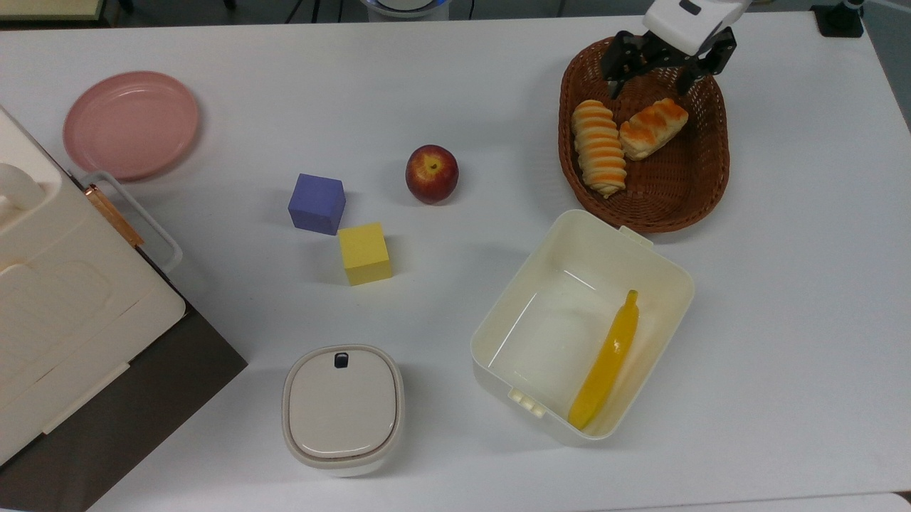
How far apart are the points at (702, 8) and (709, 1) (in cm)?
0.9
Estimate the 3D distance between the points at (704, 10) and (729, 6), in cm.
2.5
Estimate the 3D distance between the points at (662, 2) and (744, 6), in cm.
8.9
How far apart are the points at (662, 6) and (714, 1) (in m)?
0.05
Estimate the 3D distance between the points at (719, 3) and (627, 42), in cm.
12.1
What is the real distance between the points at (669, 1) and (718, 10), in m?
0.05
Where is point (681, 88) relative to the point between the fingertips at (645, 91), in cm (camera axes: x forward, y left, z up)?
-0.6, -4.4, 0.2
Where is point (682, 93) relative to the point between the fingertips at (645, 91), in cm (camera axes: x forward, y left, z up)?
-0.5, -4.6, -0.4
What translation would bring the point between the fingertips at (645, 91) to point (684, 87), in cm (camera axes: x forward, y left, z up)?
-1.4, -4.5, 0.1
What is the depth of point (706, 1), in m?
0.61
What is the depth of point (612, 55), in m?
0.74
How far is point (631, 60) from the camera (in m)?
0.76
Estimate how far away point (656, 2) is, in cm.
62.0
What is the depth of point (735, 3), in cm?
61.3
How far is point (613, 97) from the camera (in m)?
0.81
